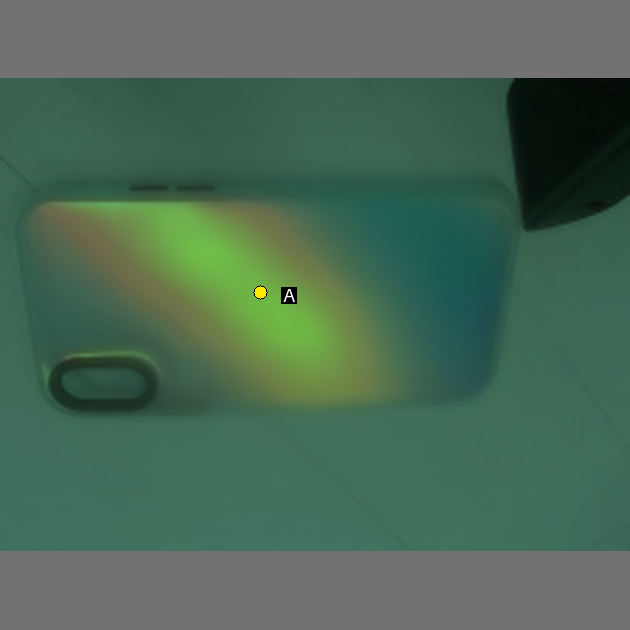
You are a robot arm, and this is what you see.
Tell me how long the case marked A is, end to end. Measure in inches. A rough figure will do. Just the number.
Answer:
6
